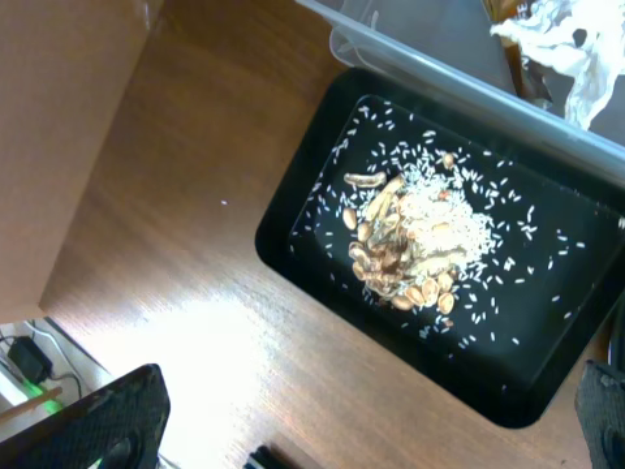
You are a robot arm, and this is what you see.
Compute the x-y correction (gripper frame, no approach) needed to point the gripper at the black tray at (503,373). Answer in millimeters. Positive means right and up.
(103, -178)

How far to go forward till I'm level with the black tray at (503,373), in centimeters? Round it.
19

